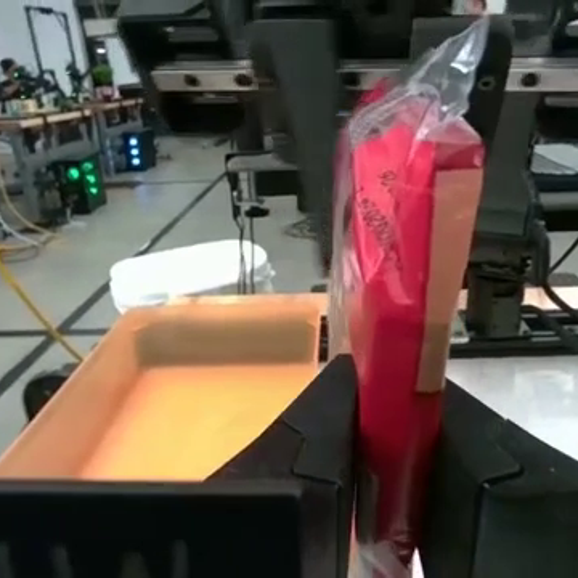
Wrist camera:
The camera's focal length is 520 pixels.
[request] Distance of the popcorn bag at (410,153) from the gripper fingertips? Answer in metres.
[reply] 0.055 metres.
